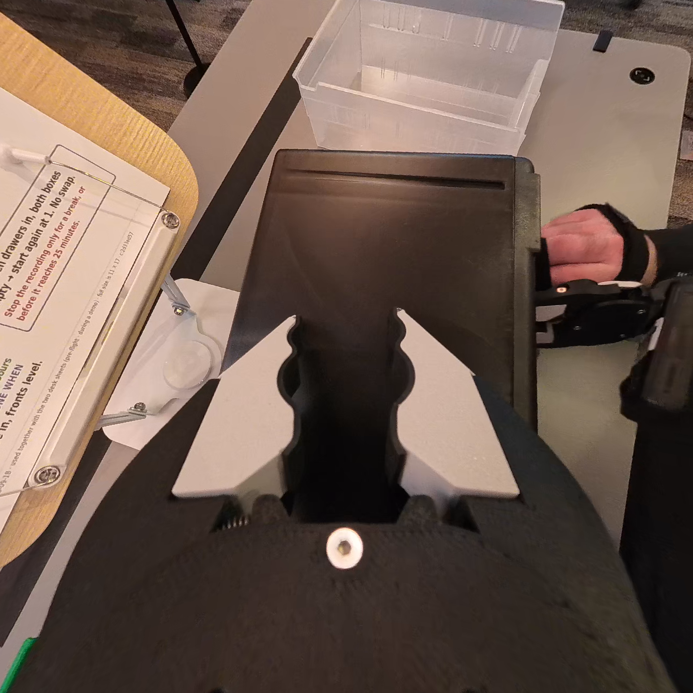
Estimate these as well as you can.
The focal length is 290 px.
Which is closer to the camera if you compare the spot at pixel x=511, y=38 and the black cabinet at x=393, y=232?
The black cabinet at x=393, y=232.
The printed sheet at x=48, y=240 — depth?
Roughly 19.5 cm.
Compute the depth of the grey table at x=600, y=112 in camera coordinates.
Roughly 43.8 cm.
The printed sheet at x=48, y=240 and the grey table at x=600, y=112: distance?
Roughly 69.0 cm.
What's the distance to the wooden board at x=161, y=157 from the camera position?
Roughly 24.0 cm.
